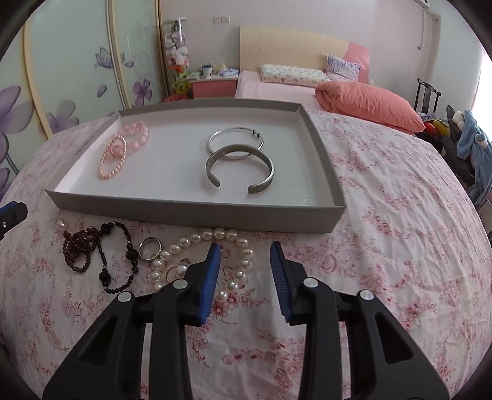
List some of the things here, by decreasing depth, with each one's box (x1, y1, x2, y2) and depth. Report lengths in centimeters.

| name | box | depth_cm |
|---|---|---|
| floral white pillow | [325, 54, 361, 82] | 144.0 |
| floral white pillow | [260, 64, 330, 88] | 137.4 |
| coral pink pillow | [315, 81, 425, 133] | 79.3 |
| pink bead bracelet | [110, 121, 149, 158] | 24.3 |
| gray white tray | [46, 99, 345, 233] | 18.3 |
| silver ring | [206, 144, 275, 194] | 16.8 |
| white pearl bracelet | [149, 227, 253, 302] | 12.4 |

